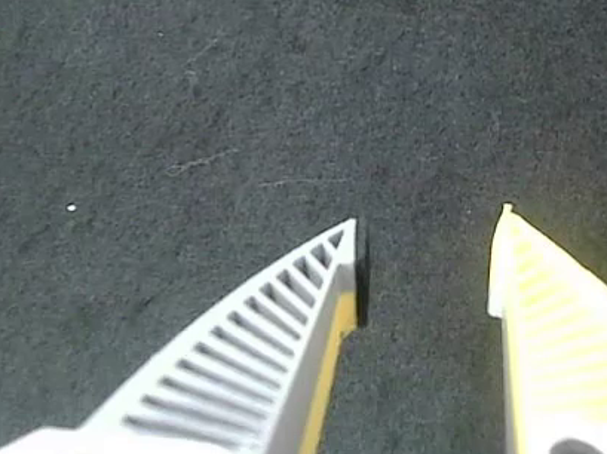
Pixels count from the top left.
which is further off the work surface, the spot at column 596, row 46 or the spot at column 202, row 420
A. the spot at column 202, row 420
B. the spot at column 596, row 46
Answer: A. the spot at column 202, row 420
